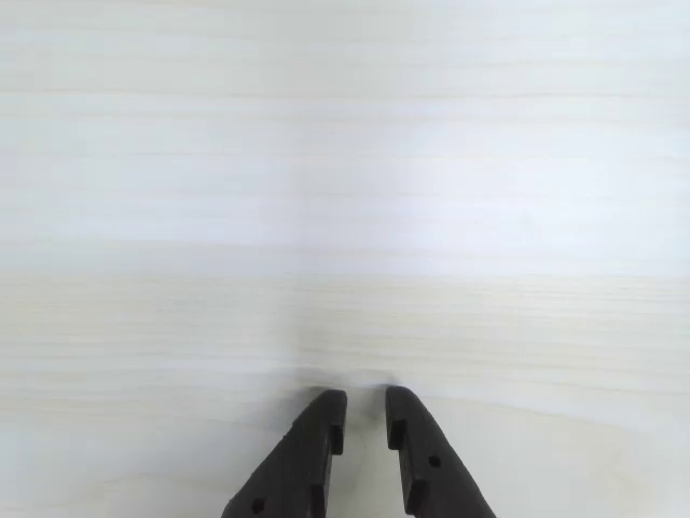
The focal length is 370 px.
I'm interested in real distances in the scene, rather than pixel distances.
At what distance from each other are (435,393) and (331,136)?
0.293 ft

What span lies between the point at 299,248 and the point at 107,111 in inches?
3.06

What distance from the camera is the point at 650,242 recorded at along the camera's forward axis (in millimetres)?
117

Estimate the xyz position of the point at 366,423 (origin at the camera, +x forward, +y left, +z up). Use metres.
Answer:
(0.122, -0.017, -0.046)

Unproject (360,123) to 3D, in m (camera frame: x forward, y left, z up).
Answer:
(0.120, -0.015, 0.051)

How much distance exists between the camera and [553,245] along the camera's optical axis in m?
0.12

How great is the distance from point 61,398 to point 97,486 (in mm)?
32

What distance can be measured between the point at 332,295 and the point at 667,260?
106 mm

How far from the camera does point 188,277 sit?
12.4cm

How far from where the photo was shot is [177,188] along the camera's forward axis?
0.12 meters

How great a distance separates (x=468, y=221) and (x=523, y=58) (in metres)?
0.05

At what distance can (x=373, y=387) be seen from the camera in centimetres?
12.1

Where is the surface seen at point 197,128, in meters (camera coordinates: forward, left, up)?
(0.123, 0.038, 0.051)

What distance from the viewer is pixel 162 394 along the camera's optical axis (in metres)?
0.12

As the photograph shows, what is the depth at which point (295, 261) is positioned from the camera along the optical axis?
122 millimetres

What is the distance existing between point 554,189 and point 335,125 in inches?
2.83

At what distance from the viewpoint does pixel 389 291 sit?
121mm

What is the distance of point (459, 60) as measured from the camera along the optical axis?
0.12 m
